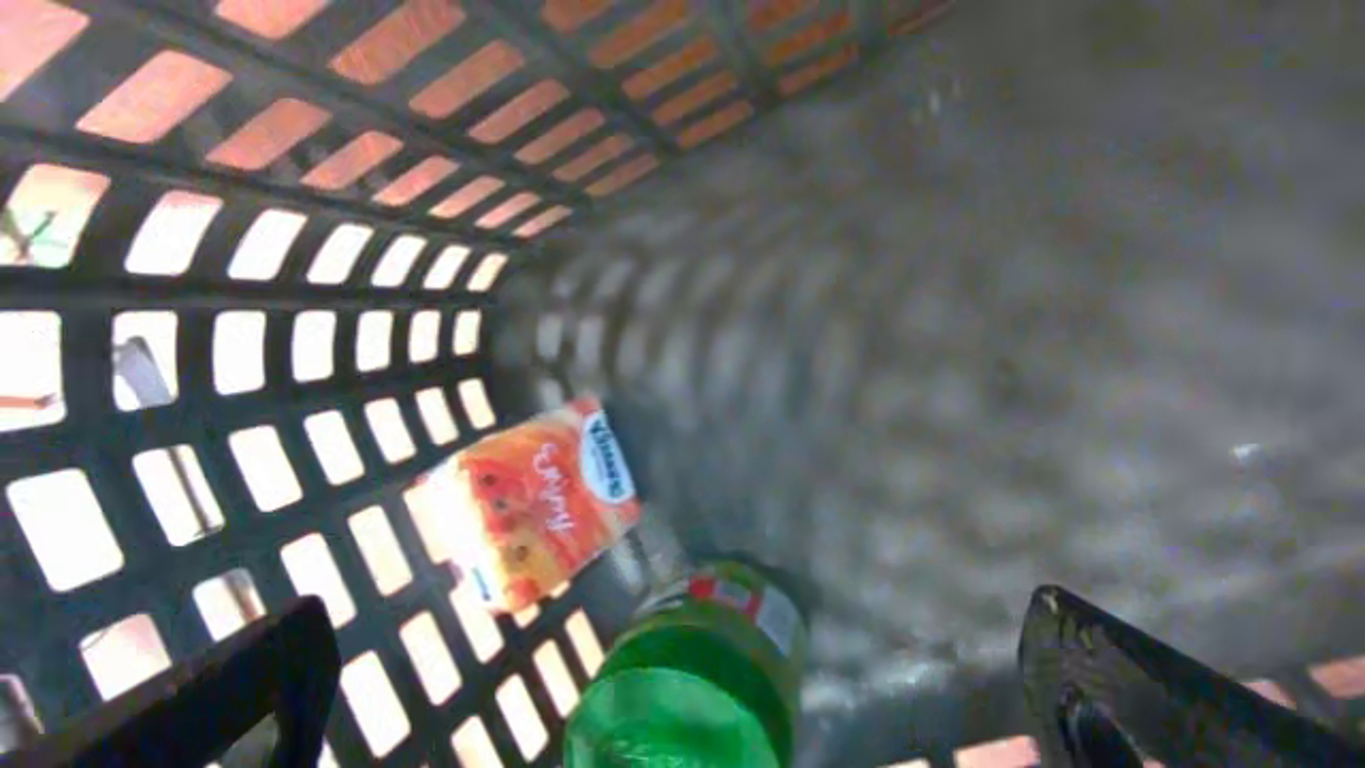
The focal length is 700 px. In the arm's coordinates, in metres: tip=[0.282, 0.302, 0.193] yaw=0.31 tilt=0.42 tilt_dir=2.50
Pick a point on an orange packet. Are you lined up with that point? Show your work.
Orange packet: at (527, 498)
Where the gripper would land: (797, 426)
Offset right in the picture ≈ -0.080 m
Offset up in the picture ≈ -0.018 m
Picture right, in the arm's axes = (cos(yaw), sin(yaw)) = (cos(0.31), sin(0.31)) = (0.952, 0.305)
Picture up, in the arm's axes = (-sin(yaw), cos(yaw)) = (-0.305, 0.952)
Move = offset right · picture right + offset up · picture up = -0.080 · (0.952, 0.305) + (-0.018) · (-0.305, 0.952) = (-0.071, -0.042) m
Goal = tip + move = (0.282, 0.302) + (-0.071, -0.042) = (0.211, 0.260) m
Length of the move = √((-0.071)² + (-0.042)²) = 0.082 m
Lined up (within 0.02 m)? 0.082 ≥ 0.02, so no
